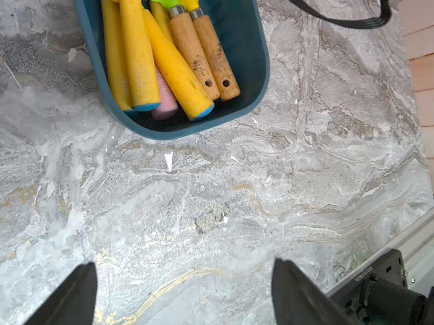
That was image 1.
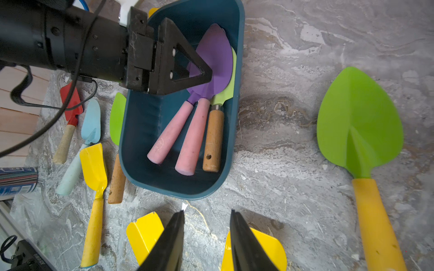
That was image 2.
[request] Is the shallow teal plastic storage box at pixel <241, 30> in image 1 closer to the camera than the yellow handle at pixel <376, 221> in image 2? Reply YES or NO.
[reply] NO
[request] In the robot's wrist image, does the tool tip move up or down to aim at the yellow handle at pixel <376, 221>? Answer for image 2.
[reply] down
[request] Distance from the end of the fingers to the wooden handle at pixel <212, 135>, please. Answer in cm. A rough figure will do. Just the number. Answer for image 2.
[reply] 12
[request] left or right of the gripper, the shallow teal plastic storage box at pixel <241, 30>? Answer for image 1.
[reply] right
